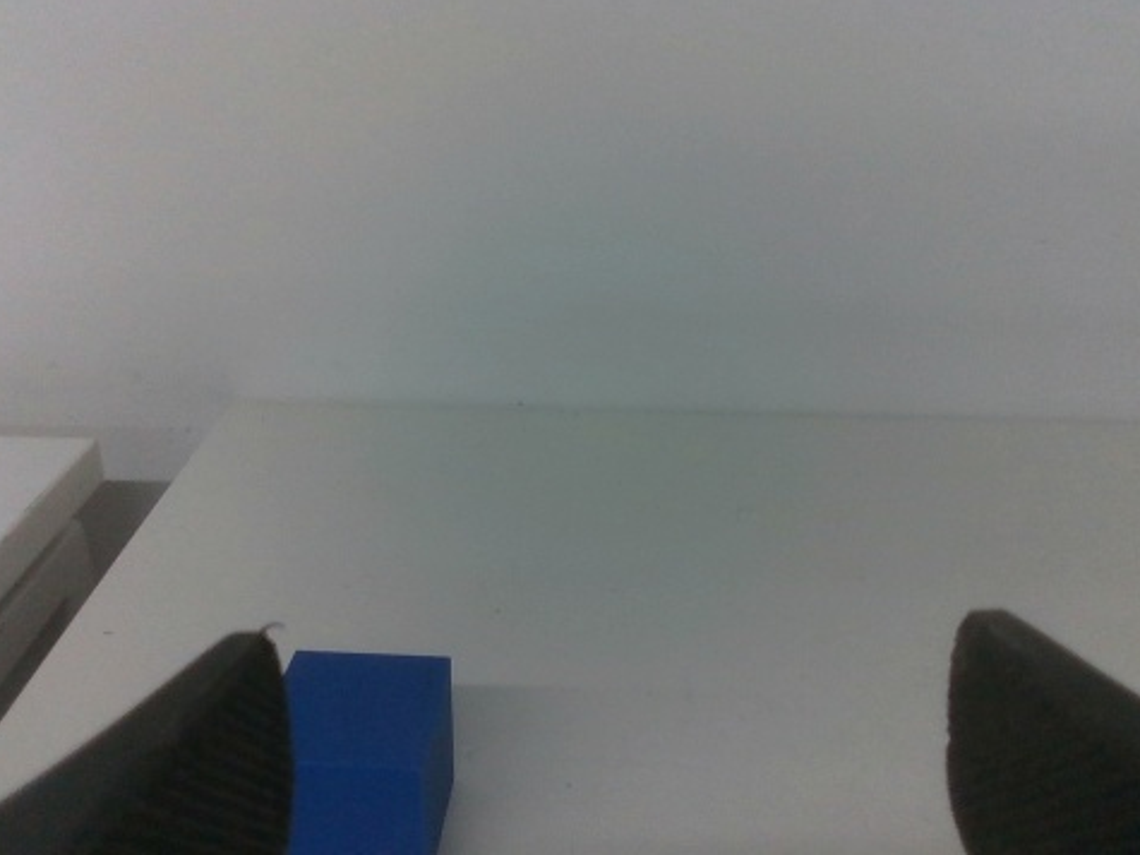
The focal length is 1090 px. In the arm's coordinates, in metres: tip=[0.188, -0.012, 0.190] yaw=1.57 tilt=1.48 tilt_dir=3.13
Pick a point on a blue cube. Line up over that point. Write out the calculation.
Blue cube: pixel (370, 748)
Spot straight below the gripper: below the image
Gap right in the image ≈ -0.055 m
Gap up in the image ≈ 0.144 m
Image right, in the arm's axes = (cos(yaw), sin(yaw)) = (cos(1.57), sin(1.57)) = (0.001, 1.000)
Image up, in the arm's axes = (-sin(yaw), cos(yaw)) = (-1.000, 0.001)
Move = gap right × image right + gap up × image up = -0.055 × (0.001, 1.000) + 0.144 × (-1.000, 0.001) = (-0.144, -0.055) m
New position = tip + move = (0.188, -0.012) + (-0.144, -0.055) = (0.044, -0.067) m
Distance to move = √((-0.144)² + (-0.055)²) = 0.154 m
Lined up already (within 0.02 m)? 0.154 ≥ 0.02, so no
